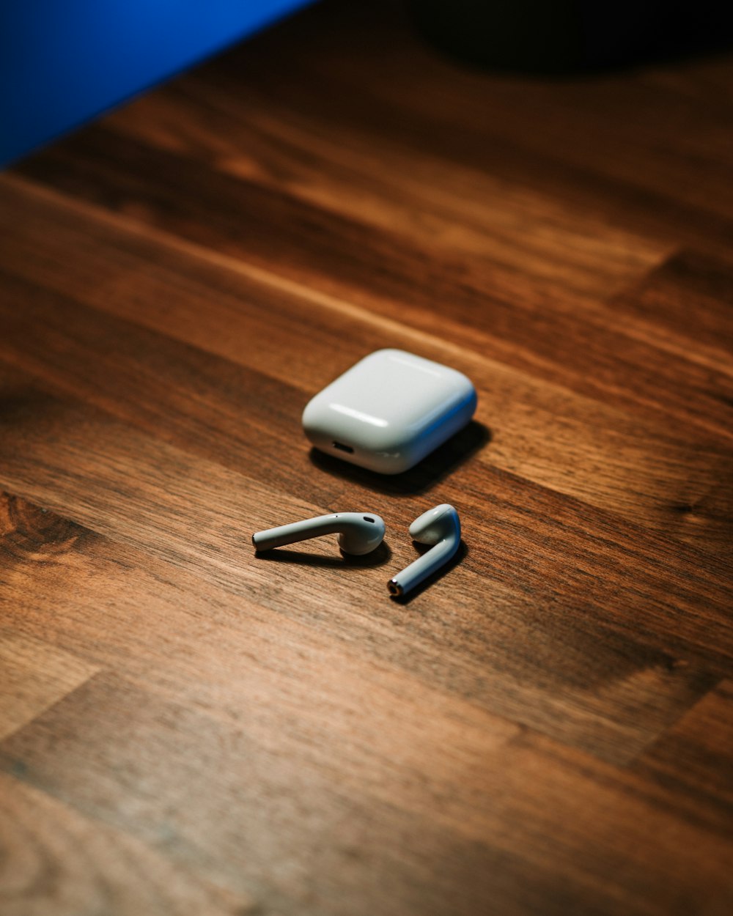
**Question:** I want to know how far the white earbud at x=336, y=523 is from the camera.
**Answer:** 52.0 centimeters.

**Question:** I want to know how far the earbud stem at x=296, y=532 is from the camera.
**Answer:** 52.4 centimeters.

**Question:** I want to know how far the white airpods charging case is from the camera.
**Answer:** 55.6 centimeters.

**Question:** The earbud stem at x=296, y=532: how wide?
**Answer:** 0.6 centimeters.

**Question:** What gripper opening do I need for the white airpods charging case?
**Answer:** 3.8 centimeters.

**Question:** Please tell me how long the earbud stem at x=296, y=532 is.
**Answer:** 2.7 centimeters.

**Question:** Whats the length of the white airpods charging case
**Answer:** 5.5 centimeters.

